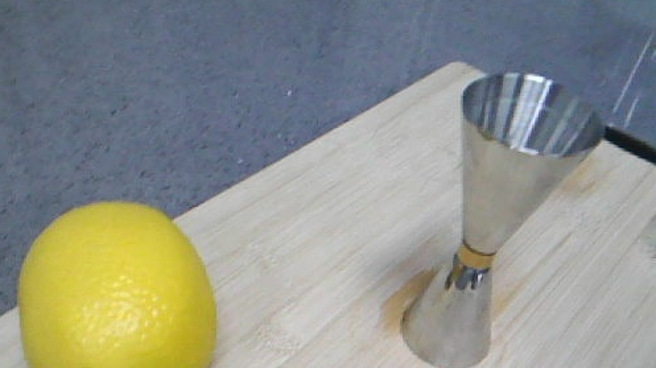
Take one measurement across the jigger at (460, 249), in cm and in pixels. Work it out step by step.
Real size: about 12.2 cm
Edges: (409, 346), (550, 80)
Size in the image = sqrt((550 - 409)^2 + (346 - 80)^2) = 301 px
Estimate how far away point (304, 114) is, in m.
0.434
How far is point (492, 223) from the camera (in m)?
0.233
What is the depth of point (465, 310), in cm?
26.7
